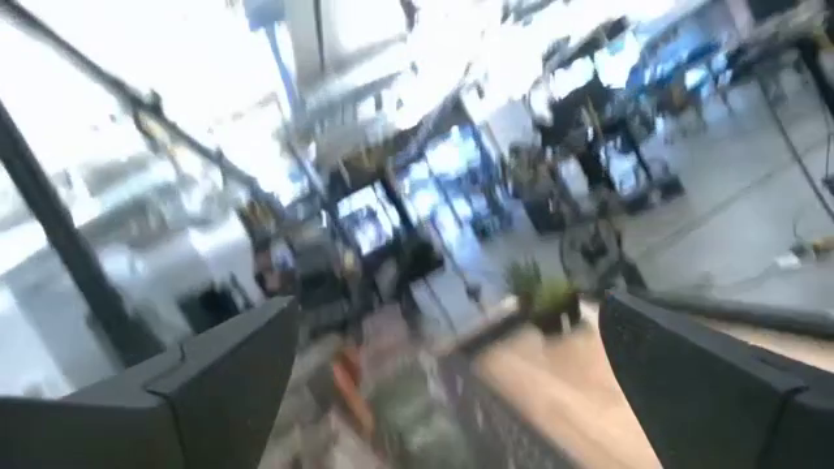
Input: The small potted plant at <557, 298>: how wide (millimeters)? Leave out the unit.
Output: 76
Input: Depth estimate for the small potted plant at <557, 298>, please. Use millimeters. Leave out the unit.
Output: 687
